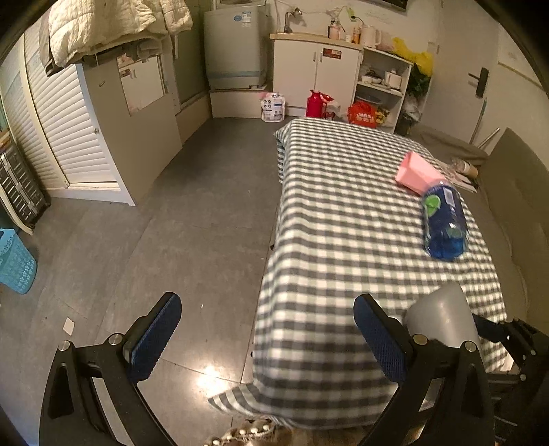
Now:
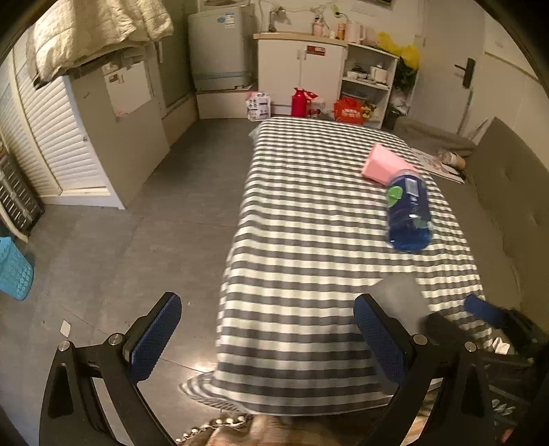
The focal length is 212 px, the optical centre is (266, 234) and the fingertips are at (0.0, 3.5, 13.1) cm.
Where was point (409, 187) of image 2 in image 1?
[447, 197]
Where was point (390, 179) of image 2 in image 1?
[426, 188]
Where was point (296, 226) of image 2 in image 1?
[343, 232]
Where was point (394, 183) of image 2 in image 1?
[431, 192]
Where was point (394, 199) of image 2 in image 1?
[432, 208]
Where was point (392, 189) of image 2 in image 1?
[429, 198]
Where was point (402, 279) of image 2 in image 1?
[453, 290]
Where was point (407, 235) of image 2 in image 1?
[441, 244]
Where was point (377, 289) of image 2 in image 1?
[433, 300]
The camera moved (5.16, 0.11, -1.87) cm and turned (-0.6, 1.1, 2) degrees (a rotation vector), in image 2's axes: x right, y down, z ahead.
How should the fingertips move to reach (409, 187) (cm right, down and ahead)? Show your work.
In image 1: (447, 197)
Lens distortion: too large to triangulate
Depth by eye ≈ 23.1 cm
Right of the camera ≈ 19.1 cm
Down from the camera ≈ -6.3 cm
From the fingertips = (right, down, depth) − fingertips = (19.1, -6.3, 23.1) − (0.0, 3.5, 13.1) = (19.1, -9.8, 10.0) cm
Between the fingers? no
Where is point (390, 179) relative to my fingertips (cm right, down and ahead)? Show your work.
In image 1: (426, 188)
Lens distortion: too large to triangulate
Depth by eye ≈ 27.5 cm
Right of the camera ≈ 18.8 cm
Down from the camera ≈ -8.4 cm
From the fingertips = (right, down, depth) − fingertips = (18.8, -8.4, 27.5) − (0.0, 3.5, 13.1) = (18.8, -11.9, 14.4) cm
Between the fingers? no
